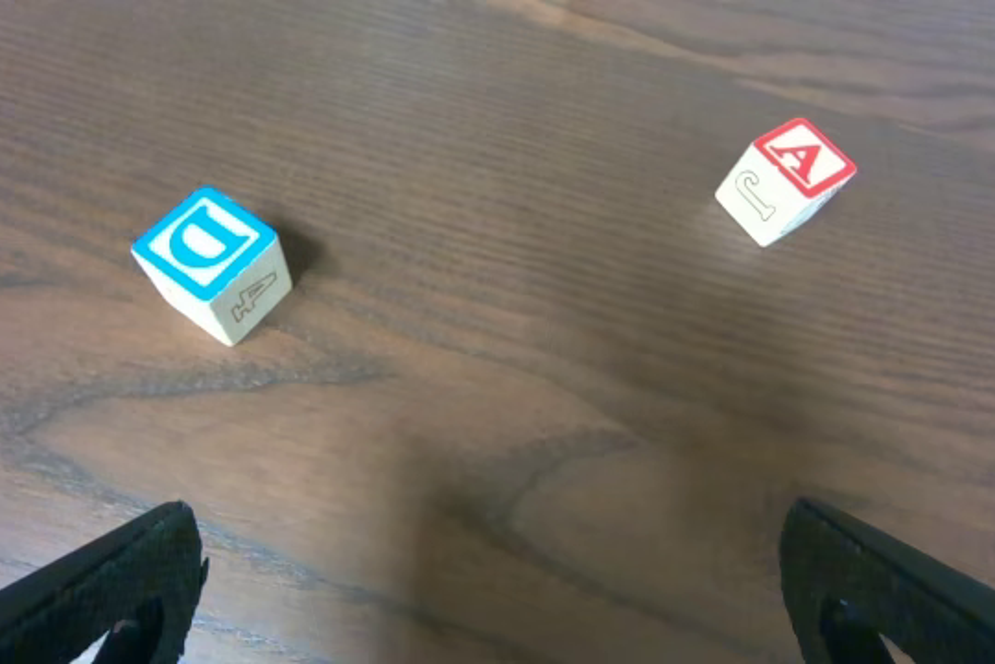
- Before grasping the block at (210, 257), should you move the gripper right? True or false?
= False
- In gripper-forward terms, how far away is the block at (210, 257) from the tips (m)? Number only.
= 0.087
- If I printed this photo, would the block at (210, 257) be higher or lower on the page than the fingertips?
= Higher
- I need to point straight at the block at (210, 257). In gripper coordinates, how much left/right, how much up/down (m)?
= left 0.076; up 0.021
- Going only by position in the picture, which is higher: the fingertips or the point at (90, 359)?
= The point at (90, 359)
